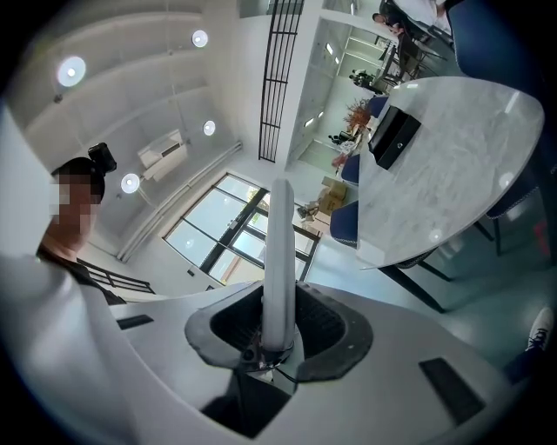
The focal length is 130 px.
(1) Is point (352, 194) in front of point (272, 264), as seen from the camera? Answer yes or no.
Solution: No
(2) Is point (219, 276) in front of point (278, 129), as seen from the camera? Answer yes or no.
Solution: Yes
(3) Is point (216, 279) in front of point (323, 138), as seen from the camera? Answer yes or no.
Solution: Yes
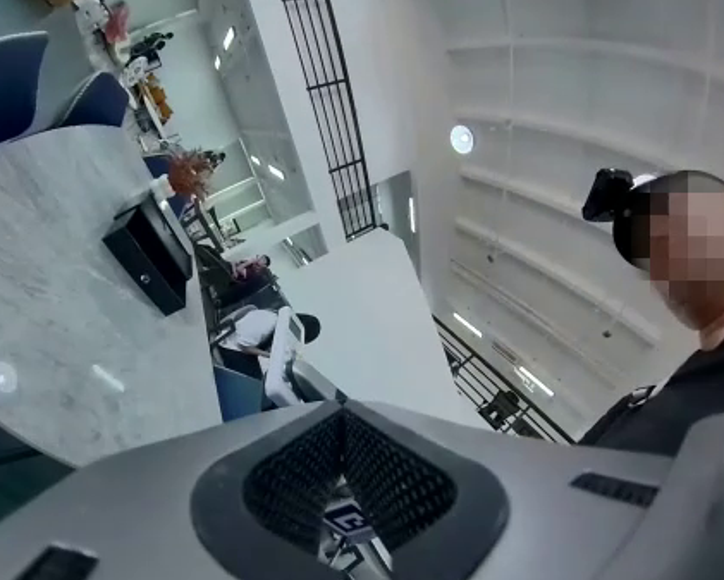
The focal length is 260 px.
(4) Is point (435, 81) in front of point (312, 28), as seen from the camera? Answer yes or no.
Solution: No
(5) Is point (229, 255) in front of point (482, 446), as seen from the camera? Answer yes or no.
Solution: No
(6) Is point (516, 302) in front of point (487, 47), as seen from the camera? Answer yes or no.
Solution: No
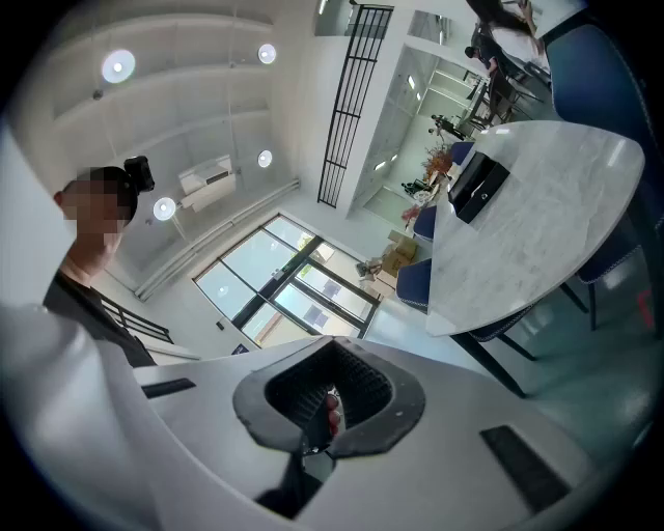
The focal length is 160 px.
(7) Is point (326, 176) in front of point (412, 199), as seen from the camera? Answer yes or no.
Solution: Yes
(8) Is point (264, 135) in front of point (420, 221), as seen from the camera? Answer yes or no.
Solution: No
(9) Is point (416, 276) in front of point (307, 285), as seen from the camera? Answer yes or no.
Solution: Yes
